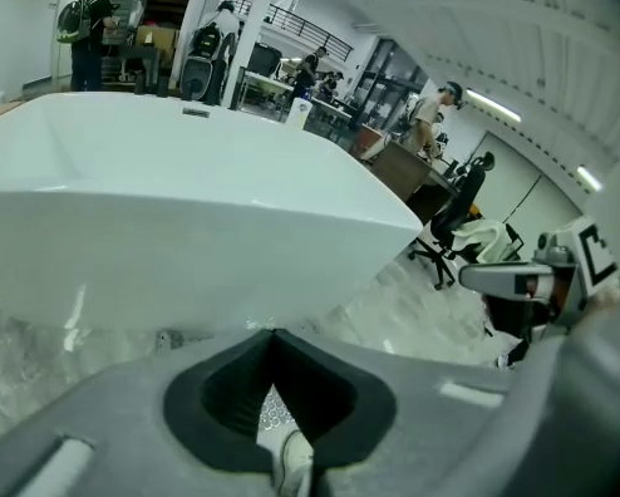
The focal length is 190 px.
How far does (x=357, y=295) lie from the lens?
1090mm

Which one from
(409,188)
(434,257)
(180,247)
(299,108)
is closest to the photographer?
(180,247)

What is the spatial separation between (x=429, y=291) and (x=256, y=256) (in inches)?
66.34

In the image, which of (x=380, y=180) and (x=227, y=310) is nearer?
(x=227, y=310)

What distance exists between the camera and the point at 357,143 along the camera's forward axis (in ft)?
11.916

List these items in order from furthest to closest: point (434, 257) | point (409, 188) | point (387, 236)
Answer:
point (434, 257) → point (409, 188) → point (387, 236)

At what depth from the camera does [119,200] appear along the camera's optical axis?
0.158 metres

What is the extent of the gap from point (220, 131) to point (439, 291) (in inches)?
80.62

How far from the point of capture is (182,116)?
51.7cm

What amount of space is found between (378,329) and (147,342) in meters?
1.049

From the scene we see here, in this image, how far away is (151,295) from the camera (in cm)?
33.0

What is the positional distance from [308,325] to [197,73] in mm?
2387

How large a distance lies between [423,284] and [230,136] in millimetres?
1771

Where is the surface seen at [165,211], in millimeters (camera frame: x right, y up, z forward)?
(-190, 49, 203)

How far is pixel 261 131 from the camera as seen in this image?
703mm

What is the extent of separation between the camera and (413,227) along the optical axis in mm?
563

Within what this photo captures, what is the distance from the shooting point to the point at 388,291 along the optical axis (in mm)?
1259

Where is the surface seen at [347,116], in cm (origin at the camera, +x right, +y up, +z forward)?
(71.4, 226.1, 288.8)

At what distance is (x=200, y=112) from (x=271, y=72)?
9.071ft

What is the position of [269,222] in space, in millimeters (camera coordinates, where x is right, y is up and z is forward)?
(-66, 42, 300)

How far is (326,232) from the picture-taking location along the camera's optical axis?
0.385 m

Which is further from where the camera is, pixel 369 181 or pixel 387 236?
pixel 369 181
